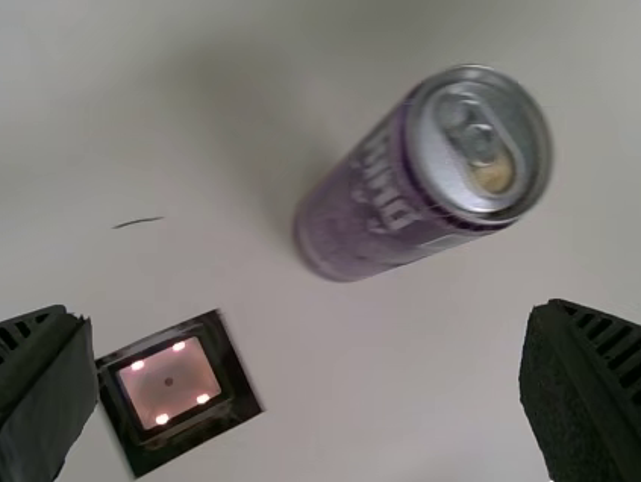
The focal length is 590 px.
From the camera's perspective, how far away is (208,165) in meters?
0.32

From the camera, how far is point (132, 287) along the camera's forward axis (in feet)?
0.98

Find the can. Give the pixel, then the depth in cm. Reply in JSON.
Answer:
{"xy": [387, 194], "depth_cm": 21.6}

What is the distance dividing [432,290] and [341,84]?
0.435ft

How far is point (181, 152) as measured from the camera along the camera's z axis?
12.50 inches

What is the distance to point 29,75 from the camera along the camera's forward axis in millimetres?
302

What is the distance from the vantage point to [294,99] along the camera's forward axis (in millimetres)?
342

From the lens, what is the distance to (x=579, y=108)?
0.40m

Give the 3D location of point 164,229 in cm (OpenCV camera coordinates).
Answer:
(-8.0, -0.6, 30.8)

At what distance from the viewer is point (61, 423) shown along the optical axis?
0.333ft

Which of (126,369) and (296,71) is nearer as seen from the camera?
(126,369)

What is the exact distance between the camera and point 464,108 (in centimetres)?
19.6

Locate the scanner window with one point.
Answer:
(171, 384)

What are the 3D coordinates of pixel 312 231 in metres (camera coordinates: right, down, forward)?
(-0.004, -0.005, 0.299)

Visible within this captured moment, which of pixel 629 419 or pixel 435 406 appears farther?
pixel 435 406

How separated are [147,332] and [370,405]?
0.412 feet

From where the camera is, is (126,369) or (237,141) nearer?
(126,369)

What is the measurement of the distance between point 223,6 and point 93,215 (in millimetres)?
138

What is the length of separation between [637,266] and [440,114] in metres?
0.28
